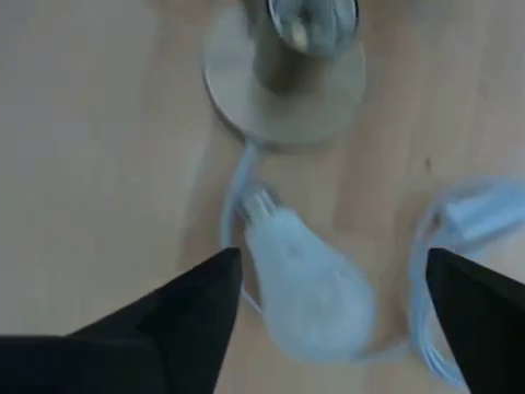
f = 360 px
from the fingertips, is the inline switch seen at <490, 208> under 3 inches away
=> No
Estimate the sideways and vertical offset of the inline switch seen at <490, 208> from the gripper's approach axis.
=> Right 4.6 inches and down 1.3 inches
